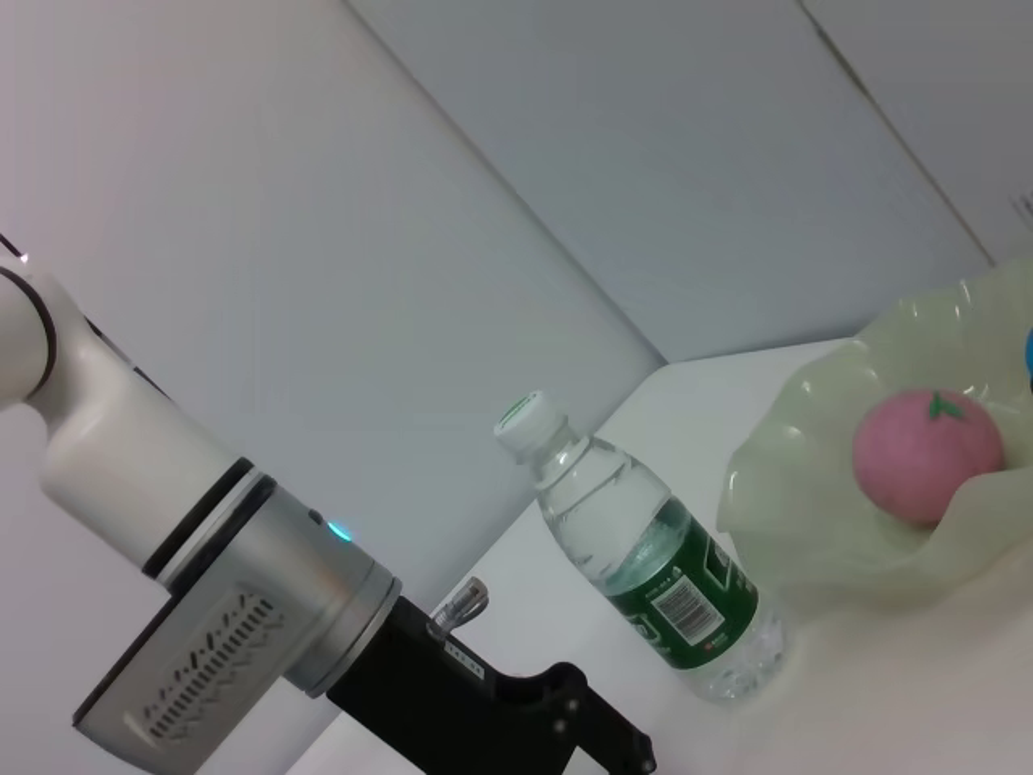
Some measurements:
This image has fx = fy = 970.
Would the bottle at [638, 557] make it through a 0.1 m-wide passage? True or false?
True

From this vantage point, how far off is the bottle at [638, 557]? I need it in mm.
~455 mm

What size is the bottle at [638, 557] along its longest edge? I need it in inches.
~7.1 in

